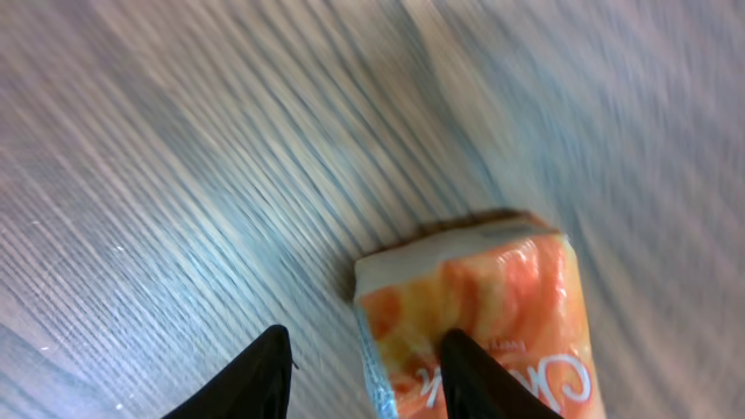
### how far left right up down to get on the orange-and-white carton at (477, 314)
[cm]
right by 2.6; up by 1.0

